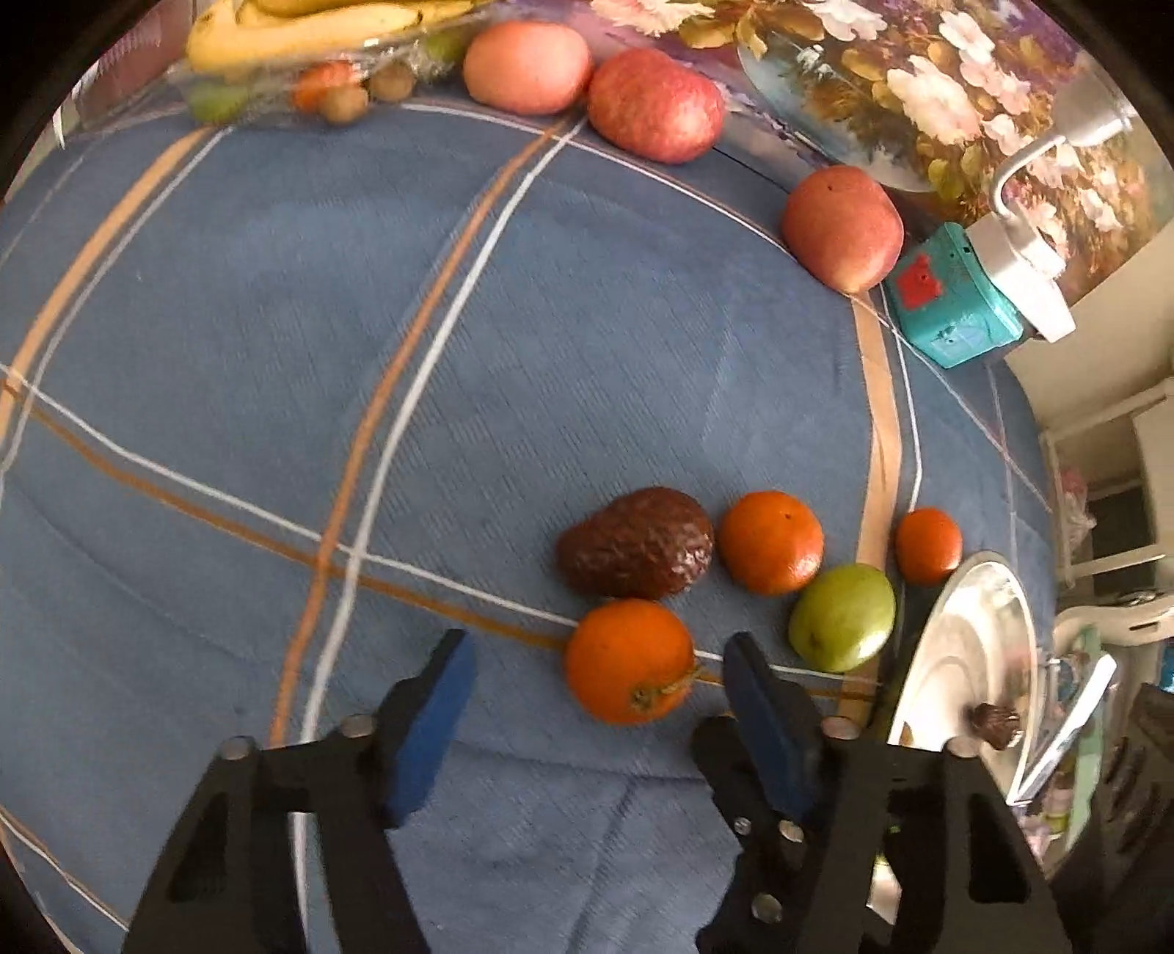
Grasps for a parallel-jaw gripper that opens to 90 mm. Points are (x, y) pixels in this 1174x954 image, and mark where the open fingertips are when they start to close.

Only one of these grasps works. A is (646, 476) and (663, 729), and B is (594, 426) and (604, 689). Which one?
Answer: A

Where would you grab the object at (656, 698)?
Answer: [[616, 471], [627, 739]]

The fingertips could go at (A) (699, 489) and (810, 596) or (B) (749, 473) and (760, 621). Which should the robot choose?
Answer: B

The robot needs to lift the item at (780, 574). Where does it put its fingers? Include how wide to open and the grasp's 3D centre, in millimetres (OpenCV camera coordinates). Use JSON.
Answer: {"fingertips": [[749, 633], [765, 466]], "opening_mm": 62, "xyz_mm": [59, 11, 152]}

